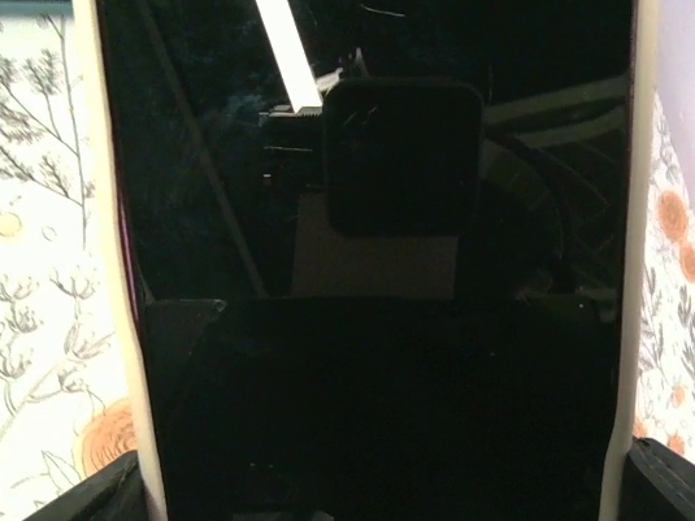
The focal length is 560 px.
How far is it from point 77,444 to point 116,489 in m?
0.152

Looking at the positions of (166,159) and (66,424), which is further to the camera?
(66,424)

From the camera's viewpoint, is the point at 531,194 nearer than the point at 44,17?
Yes

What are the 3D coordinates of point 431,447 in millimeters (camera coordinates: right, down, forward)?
(12, 27, 78)

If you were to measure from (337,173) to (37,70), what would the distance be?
20.1cm

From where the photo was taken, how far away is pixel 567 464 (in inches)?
3.11

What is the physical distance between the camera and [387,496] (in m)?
0.079

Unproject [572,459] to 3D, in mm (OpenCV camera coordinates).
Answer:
(33, 29, 79)

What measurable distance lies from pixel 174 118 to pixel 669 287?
426 millimetres

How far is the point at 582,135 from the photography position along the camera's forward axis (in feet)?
0.243

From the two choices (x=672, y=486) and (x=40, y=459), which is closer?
(x=672, y=486)

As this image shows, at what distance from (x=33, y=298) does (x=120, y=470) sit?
0.153m

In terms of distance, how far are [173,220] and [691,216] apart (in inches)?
18.42

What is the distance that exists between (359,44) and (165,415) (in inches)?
2.24

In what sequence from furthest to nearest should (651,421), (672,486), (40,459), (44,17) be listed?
(651,421)
(44,17)
(40,459)
(672,486)

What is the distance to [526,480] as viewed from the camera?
0.260 ft

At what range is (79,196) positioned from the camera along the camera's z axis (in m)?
0.225

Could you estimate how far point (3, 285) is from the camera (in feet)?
0.681

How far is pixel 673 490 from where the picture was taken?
70 millimetres

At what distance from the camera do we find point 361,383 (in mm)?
77

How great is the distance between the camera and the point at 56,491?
204mm

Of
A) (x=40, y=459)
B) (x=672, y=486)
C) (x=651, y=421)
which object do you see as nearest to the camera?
(x=672, y=486)

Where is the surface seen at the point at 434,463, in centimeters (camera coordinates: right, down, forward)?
(1.3, 2.9, 7.9)
